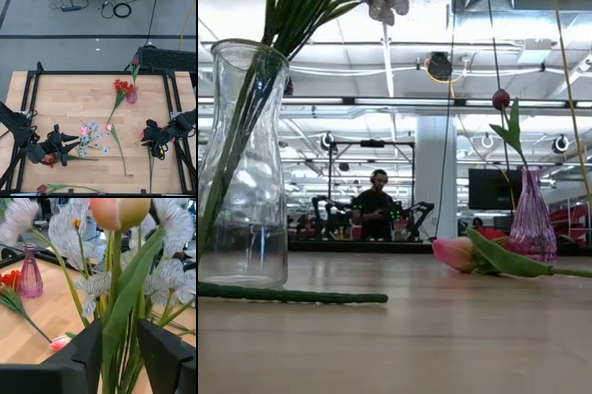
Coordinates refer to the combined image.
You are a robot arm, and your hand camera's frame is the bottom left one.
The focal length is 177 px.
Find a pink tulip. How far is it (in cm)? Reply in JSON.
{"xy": [60, 342], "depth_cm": 35.7}
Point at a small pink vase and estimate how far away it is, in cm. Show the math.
Location: (30, 278)
Edge pixels: (30, 243), (30, 298)
Size in pixels = 298 - 243 = 55 px
Actual size ≈ 15.3 cm
Distance = focal length × actual size / size in pixels = 177 × 15.3 / 55 = 49.2 cm
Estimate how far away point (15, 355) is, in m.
0.347
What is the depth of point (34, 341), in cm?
38.4
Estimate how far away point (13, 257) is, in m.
0.691
